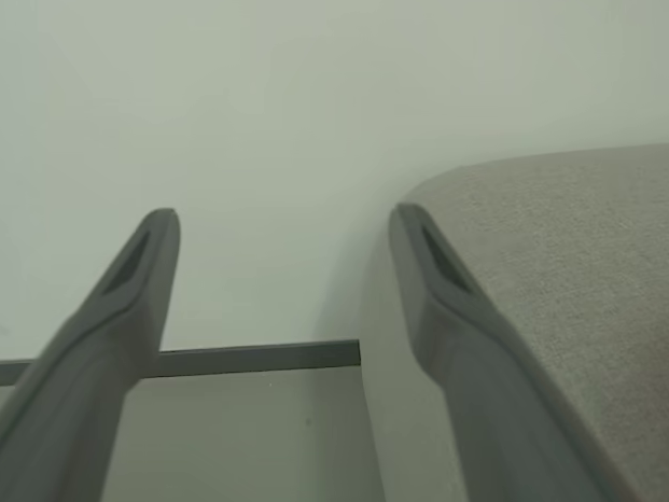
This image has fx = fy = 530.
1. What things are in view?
I can see two gripper fingers, a rounded fabric-covered piece of furniture, a wall, a baseboard and the floor.
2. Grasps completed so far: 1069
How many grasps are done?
So far, 1069 grasps have been completed.
3. Would the seat at pixel (623, 228) be more than 59 centimetres from the camera in this shot?
no
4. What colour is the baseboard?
The baseboard is dark grey.
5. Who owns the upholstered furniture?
Can't tell from the photo.
